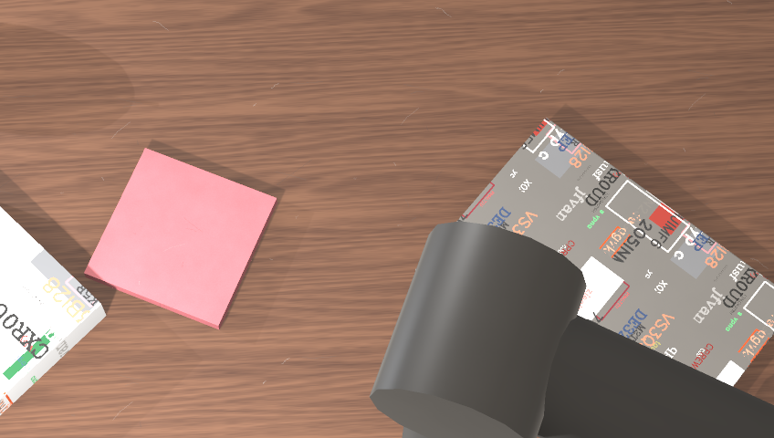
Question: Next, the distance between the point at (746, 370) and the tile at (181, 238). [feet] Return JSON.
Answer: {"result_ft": 1.4}

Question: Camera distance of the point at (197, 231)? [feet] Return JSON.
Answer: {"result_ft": 4.6}

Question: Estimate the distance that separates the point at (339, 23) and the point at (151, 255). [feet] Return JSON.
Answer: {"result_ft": 0.8}

